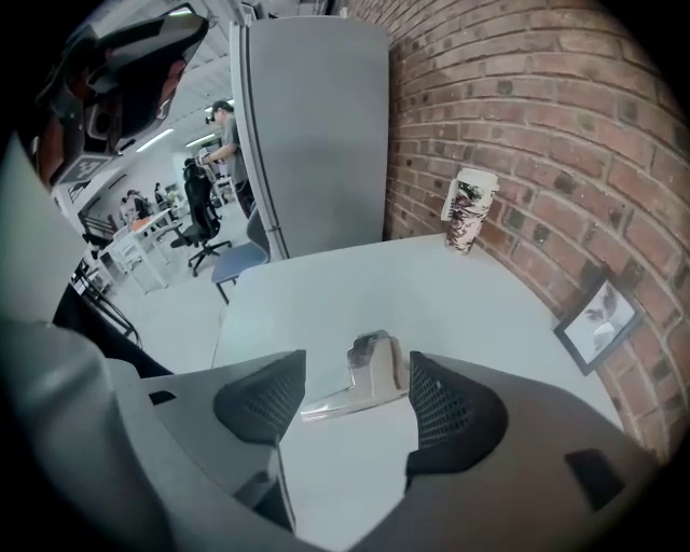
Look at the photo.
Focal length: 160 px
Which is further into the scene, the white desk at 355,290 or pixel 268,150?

pixel 268,150

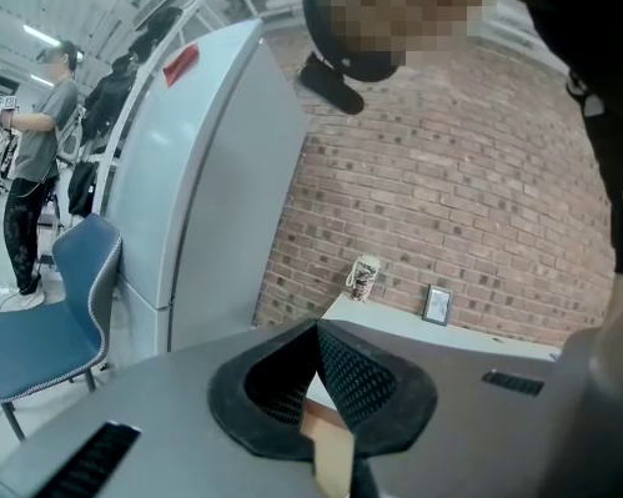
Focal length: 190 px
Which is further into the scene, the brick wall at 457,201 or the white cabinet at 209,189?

the brick wall

